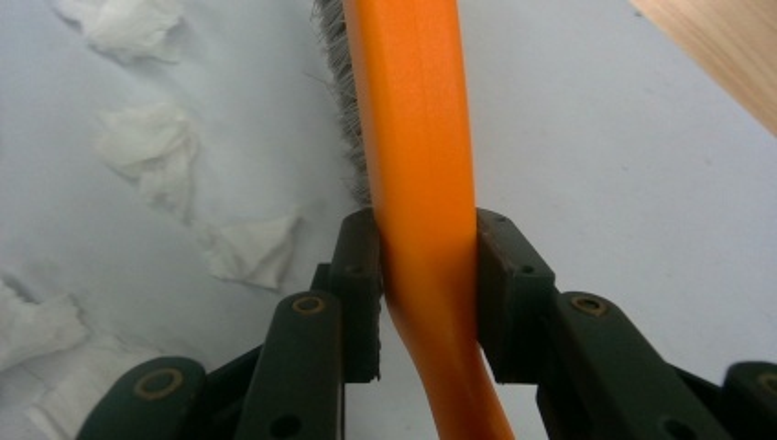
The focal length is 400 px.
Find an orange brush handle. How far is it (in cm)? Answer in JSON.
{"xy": [404, 32], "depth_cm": 7.9}
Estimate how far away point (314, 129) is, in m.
0.169
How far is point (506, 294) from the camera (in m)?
0.074
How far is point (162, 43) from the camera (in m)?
0.162
